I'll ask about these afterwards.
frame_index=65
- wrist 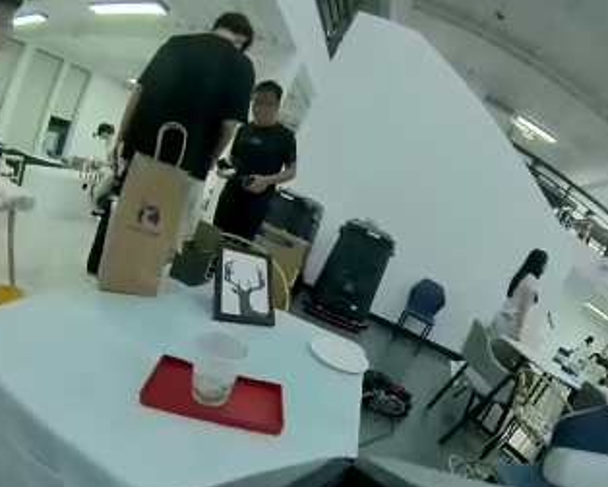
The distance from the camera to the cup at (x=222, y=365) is 0.34 meters.
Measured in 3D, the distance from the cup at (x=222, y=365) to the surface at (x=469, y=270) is 3.44 meters.
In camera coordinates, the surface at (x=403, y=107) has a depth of 3.25 meters.
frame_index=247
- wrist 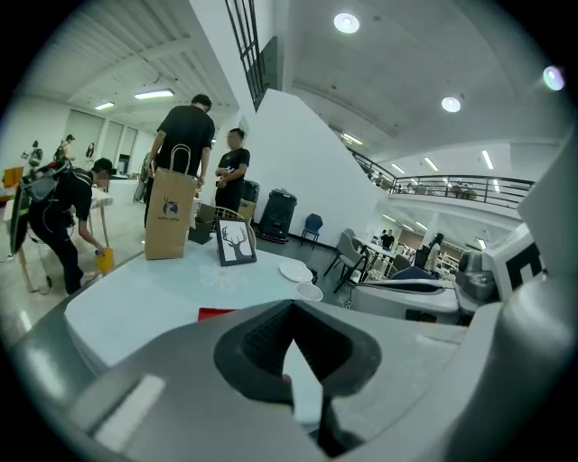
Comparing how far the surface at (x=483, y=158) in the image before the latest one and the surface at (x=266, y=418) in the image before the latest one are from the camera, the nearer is the surface at (x=266, y=418) in the image before the latest one.
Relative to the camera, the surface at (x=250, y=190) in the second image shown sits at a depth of 2.49 meters.
